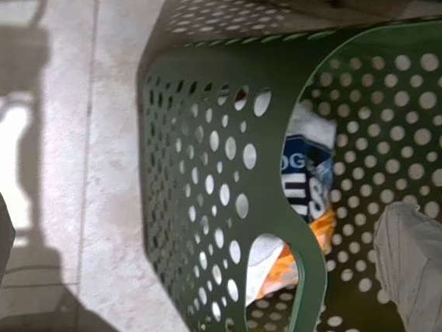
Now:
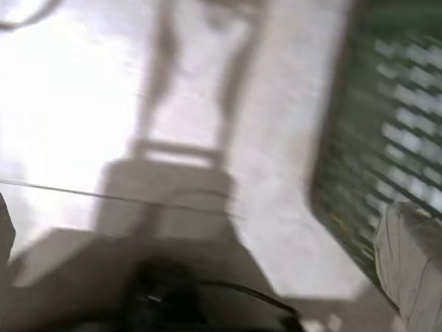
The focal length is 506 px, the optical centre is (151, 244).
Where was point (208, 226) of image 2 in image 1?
[46, 298]
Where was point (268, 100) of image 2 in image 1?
[71, 172]
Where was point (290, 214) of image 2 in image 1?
[129, 271]
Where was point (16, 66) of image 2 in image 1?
out of view
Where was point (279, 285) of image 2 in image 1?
out of view
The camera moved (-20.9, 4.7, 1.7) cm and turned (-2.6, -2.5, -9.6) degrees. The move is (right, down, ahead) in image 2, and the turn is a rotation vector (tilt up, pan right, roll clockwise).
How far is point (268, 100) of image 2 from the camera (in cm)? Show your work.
Match in image 1: (71, 172)
Lens distortion: small
Without the rotation = (71, 172) rotated by (2.6, 2.5, 9.6) degrees = (108, 138)
Shift in x = 108 − 268 = -160 px
Pixels from centre = 108 − 151 = -43 px
Depth = (focal length × move right − pixels from centre × move ahead) / shift = (506 × (-20.9) − (-43) × 1.7) / (-160) = (-10575.4 − (-73.1)) / (-160) = -10502.3 / (-160) = 65.6 cm
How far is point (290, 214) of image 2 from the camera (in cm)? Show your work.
Match in image 1: (129, 271)
Lens distortion: small
Without the rotation = (129, 271) rotated by (2.6, 2.5, 9.6) degrees = (149, 246)
Shift in x = 149 − 290 = -141 px
Pixels from centre = 149 − 151 = -2 px
Depth = (focal length × move right − pixels from centre × move ahead) / shift = (506 × (-20.9) − (-2) × 1.7) / (-141) = (-10575.4 − (-3.4)) / (-141) = -10572 / (-141) = 75.0 cm
